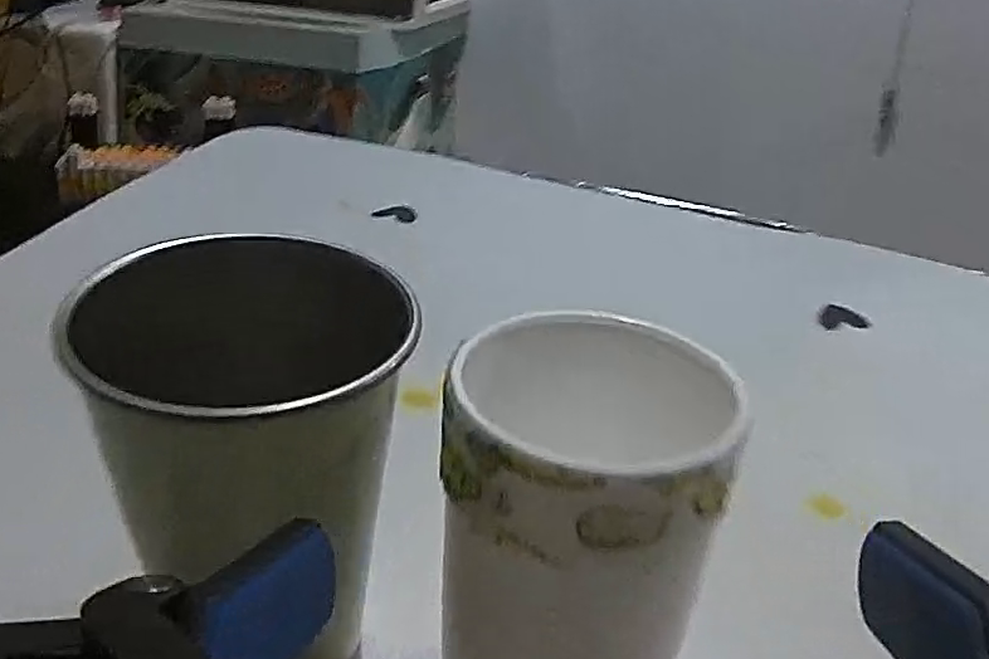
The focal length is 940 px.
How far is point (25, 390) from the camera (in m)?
0.321
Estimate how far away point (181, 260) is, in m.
0.222
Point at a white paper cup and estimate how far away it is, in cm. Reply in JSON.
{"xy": [623, 478], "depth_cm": 17.0}
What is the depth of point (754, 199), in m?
1.180
